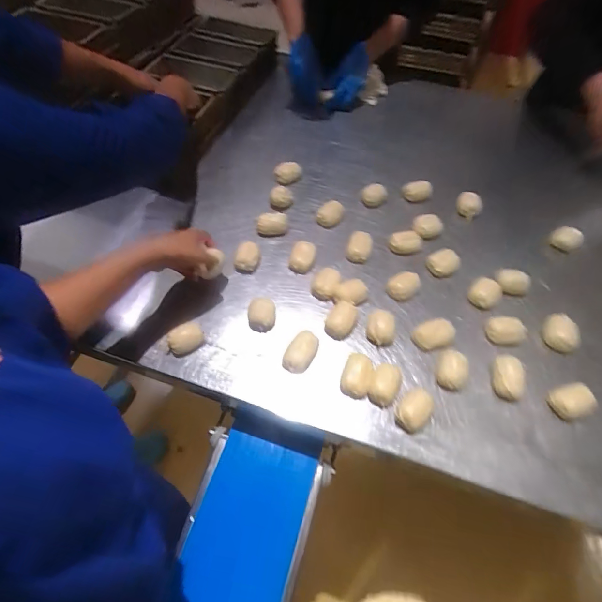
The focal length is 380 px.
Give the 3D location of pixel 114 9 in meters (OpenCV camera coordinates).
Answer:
(-0.495, -0.773, 1.003)

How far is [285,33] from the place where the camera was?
1107 mm

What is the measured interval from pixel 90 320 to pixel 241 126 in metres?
0.668

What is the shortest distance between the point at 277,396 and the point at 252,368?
0.058 meters

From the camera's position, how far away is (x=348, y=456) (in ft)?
3.347

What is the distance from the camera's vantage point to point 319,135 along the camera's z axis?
94.0 centimetres

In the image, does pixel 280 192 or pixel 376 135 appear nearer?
pixel 280 192

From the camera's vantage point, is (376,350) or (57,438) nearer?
(57,438)

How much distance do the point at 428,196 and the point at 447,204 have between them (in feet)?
0.139

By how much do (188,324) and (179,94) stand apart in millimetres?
533

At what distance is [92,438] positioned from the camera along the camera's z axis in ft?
0.878

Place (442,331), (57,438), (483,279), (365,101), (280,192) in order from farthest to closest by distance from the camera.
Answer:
(365,101), (280,192), (483,279), (442,331), (57,438)

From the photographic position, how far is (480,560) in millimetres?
1017

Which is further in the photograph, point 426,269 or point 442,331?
point 426,269

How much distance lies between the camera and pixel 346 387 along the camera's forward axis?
558mm

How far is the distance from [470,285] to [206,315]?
46.4 cm

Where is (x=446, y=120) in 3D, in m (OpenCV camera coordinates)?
(0.407, -0.504, 1.055)

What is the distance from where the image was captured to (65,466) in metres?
0.237

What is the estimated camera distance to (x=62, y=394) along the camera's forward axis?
258 millimetres

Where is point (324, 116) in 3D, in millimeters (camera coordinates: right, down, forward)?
(63, -484, 995)

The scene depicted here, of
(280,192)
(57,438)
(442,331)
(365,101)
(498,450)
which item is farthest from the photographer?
(365,101)

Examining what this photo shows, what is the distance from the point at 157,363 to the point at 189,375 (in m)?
0.055

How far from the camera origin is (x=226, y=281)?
0.673m
